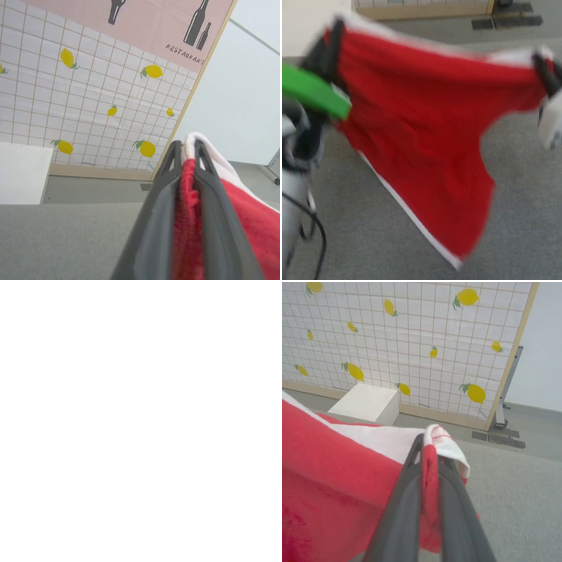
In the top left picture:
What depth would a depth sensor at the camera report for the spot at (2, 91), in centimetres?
~67.1 cm.
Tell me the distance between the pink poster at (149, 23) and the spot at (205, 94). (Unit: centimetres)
~50.8 cm.
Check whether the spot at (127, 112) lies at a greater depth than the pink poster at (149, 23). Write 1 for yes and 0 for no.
1
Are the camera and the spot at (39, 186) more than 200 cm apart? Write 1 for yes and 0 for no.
0
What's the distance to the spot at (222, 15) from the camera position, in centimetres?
~64.3 cm.
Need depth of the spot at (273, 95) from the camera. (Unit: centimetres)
~108.3 cm.
